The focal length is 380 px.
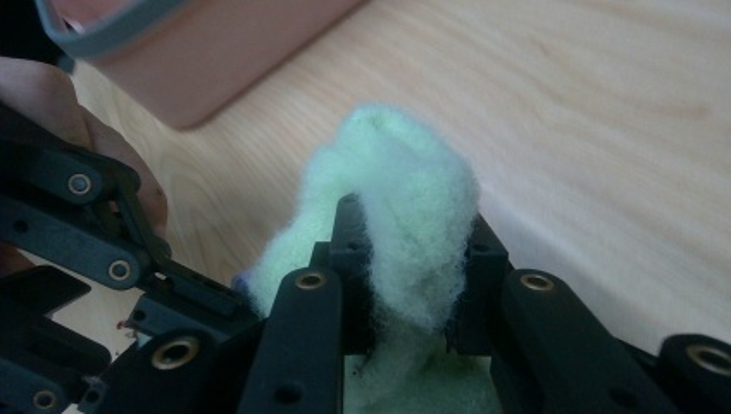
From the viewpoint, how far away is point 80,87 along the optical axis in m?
0.358

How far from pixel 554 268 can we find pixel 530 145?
0.216ft

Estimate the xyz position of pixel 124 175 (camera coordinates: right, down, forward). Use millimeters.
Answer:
(-61, -8, 95)

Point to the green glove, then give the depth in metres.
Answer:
(406, 173), 0.078 metres

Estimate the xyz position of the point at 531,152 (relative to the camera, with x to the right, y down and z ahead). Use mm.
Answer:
(84, -27, 188)

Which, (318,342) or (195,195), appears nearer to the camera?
(318,342)

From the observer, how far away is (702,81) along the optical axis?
0.594 ft

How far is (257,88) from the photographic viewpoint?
28.0 centimetres

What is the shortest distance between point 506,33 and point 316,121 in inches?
5.22

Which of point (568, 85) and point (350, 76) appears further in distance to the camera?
point (350, 76)

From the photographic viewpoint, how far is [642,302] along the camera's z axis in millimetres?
142

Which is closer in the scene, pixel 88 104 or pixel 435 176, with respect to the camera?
pixel 435 176

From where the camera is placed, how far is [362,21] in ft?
0.938

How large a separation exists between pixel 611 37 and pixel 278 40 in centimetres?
21.2

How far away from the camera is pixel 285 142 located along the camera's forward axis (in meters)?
0.243

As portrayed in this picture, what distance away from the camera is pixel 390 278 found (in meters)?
0.076

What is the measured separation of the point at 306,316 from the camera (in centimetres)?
6.2

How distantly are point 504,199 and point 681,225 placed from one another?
0.228 ft
